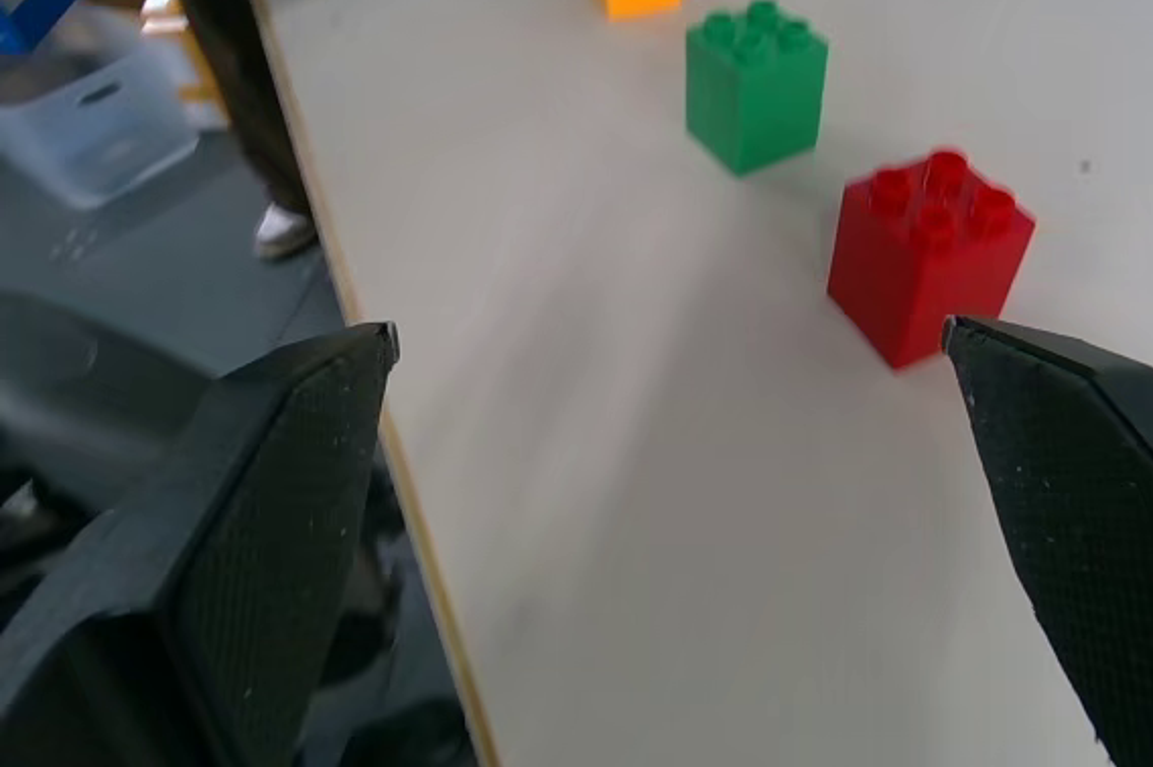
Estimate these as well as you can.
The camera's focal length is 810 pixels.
**If a tool sweeps the red cube @ (930, 240) leftward in the camera image, does the red cube @ (930, 240) get closer to the green cube @ (756, 63)?
(A) yes
(B) no**
(A)

**Reading the photo right to left like a line of Arabic text, do you come to the red cube @ (930, 240) after or before the photo's centre?
(A) before
(B) after**
(A)

**Moving the green cube @ (756, 63) the greatest distance sideways to touch a side border, which border, left or right, would it touch?
(A) right
(B) left**
(B)

